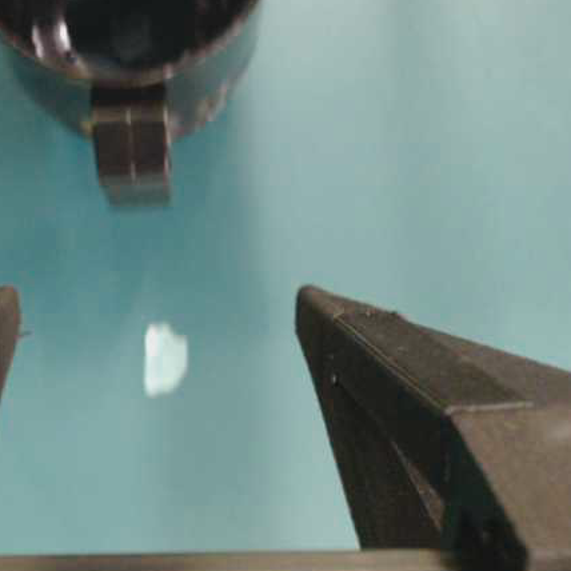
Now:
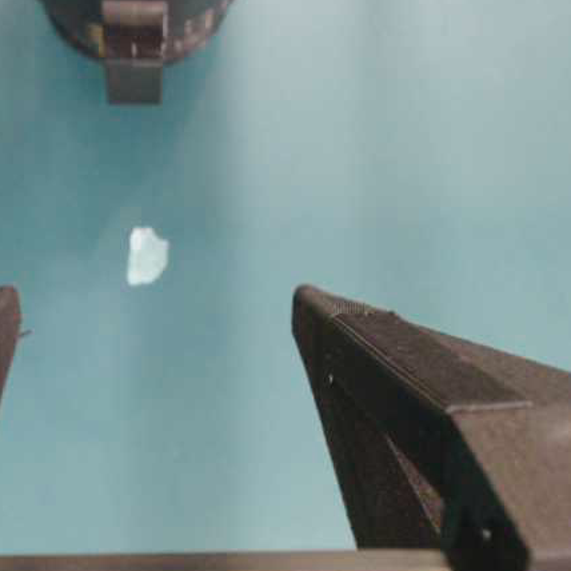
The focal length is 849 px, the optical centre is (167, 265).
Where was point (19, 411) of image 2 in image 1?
[41, 543]
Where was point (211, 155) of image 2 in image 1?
[232, 239]
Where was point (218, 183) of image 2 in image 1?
[242, 271]
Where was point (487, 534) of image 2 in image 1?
on the gripper
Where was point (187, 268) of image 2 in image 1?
[214, 371]
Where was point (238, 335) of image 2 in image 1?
[275, 443]
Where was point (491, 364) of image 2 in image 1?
on the gripper
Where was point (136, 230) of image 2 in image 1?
[155, 331]
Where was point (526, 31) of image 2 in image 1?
out of view
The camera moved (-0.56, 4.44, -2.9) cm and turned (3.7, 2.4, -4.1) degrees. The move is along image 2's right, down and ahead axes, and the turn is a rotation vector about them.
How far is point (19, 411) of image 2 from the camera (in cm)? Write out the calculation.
Same point in image 1: (41, 543)
Lens distortion: small
With the camera's turn undone = (41, 543) rotated by (-3.7, -2.4, 4.1) degrees = (-21, 596)
Shift in y = 596 − 411 = 185 px
Pixels from centre = 596 − 265 = 331 px
Depth = (focal length × move down − pixels from centre × move ahead) ÷ shift = (849 × 4.44 − 331 × (-2.9)) ÷ 185 = (3769.56 − (-959.9)) ÷ 185 = 4729.46 ÷ 185 = 25.6 cm
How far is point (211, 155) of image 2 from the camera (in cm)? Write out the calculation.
Same point in image 1: (232, 239)
Lens distortion: small
With the camera's turn undone = (232, 239) rotated by (-3.7, -2.4, 4.1) degrees = (196, 297)
Shift in y = 297 − 155 = 142 px
Pixels from centre = 297 − 265 = 32 px
Depth = (focal length × move down − pixels from centre × move ahead) ÷ shift = (849 × 4.44 − 32 × (-2.9)) ÷ 142 = (3769.56 − (-92.8)) ÷ 142 = 3862.36 ÷ 142 = 27.2 cm
